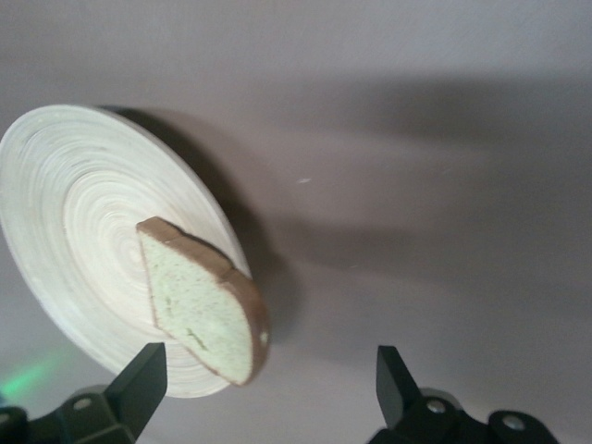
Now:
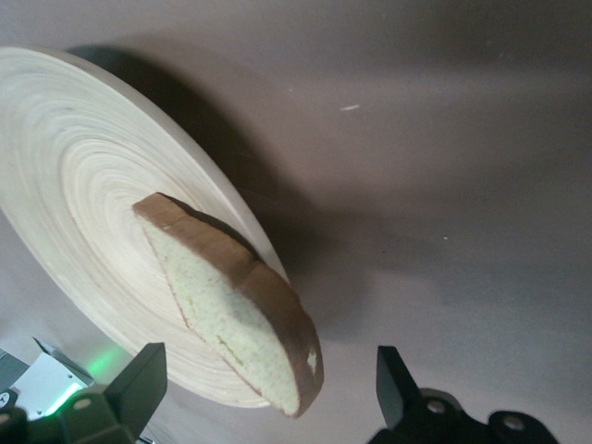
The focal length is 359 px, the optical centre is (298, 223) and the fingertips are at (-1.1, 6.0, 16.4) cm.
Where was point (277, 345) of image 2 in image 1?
[244, 323]
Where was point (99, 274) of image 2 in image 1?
[74, 280]
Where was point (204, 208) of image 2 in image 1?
[195, 231]
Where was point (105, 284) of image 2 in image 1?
[78, 289]
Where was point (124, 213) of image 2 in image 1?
[117, 229]
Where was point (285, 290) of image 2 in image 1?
[253, 288]
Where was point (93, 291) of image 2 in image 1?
[64, 295]
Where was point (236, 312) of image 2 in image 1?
[214, 303]
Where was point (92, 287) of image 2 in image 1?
[64, 291]
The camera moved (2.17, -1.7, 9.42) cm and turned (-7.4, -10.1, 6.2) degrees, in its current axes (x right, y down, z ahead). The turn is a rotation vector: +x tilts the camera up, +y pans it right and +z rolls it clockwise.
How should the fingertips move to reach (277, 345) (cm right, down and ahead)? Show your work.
Match in image 1: (244, 323)
Lens distortion: small
With the camera's turn undone = (244, 323) rotated by (7.4, 10.1, -6.2) degrees = (316, 276)
Disparity in y = 276 - 345 = -69 px
Pixels from centre = 276 - 223 = 53 px
Depth = (focal length * move down - pixels from centre * move ahead) / disparity = (359 * (-1.7) - 53 * 9.42) / (-69) = (-610.3 - 499.26) / (-69) = -1109.56 / (-69) = 16.1 cm
Right of the camera = (x - centre x) * depth / focal length = (277 - 298) * 16.1 / 359 = -0.9 cm
Down from the camera = (y - centre y) * depth / focal length = (345 - 223) * 16.1 / 359 = 5.5 cm
From the fingertips = (right, down, depth) - fingertips = (-0.9, 5.5, 16.1) - (-1.1, 6.0, 16.4) = (0.2, -0.5, -0.3) cm
Between the fingers? yes
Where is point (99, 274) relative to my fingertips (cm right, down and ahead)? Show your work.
Match in image 1: (74, 280)
Lens distortion: small
With the camera's turn undone = (74, 280) rotated by (7.4, 10.1, -6.2) degrees = (161, 249)
Disparity in x = 161 - 99 = 62 px
Pixels from centre = 161 - 298 = -137 px
Depth = (focal length * move right - pixels from centre * move ahead) / disparity = (359 * 2.17 - (-137) * 9.42) / 62 = (779.03 - (-1290.54)) / 62 = 2069.57 / 62 = 33.4 cm
Right of the camera ~ -18.7 cm
Down from the camera ~ 4.8 cm
From the fingertips = (right, down, depth) - fingertips = (-18.7, 4.8, 33.4) - (-1.1, 6.0, 16.4) = (-17.6, -1.2, 17.0) cm
Between the fingers? no
